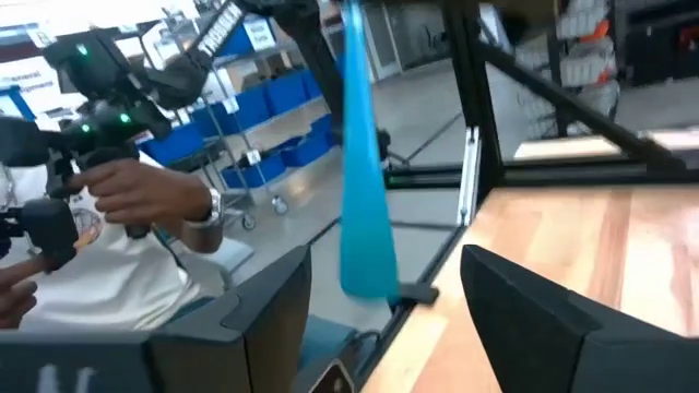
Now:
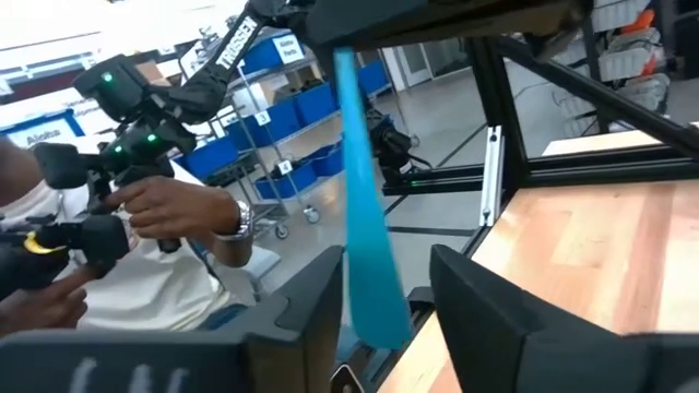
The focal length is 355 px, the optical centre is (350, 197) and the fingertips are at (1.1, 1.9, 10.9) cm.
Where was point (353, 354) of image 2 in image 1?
[342, 349]
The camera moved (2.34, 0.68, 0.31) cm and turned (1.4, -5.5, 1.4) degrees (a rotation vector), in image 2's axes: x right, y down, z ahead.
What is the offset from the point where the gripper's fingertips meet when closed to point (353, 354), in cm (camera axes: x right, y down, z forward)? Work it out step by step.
Match in image 1: (342, 349)
Lens distortion: small
Without the rotation = (342, 349) rotated by (-1.4, 5.5, -1.4) degrees = (380, 360)
Disparity in x = 380 − 353 = 27 px
Pixels from centre = 380 − 350 = 30 px
Depth = (focal length × move right − pixels from centre × move ahead) / disparity = (355 × 2.34 − 30 × 0.31) / 27 = (830.7 − 9.3) / 27 = 821.4 / 27 = 30.4 cm
Right of the camera = (x − centre x) × depth / focal length = (353 − 350) × 30.4 / 355 = 0.3 cm
Down from the camera = (y − centre y) × depth / focal length = (354 − 197) × 30.4 / 355 = 13.4 cm
Offset = (right, down, depth) − fingertips = (0.3, 13.4, 30.4) − (1.1, 1.9, 10.9) = (-0.8, 11.5, 19.5) cm
Is that point where the fingertips would close? no
